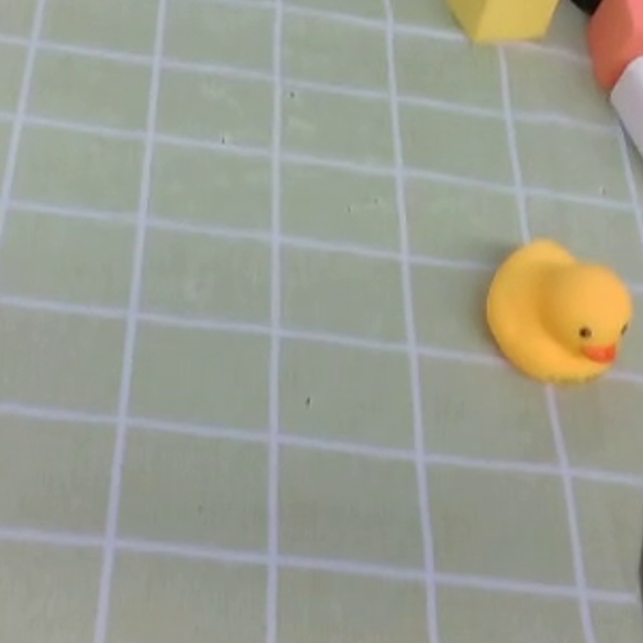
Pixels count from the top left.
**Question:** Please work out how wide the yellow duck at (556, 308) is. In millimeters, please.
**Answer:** It measures about 47 millimeters.

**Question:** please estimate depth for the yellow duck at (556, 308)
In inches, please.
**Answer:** That's 16.6 inches.

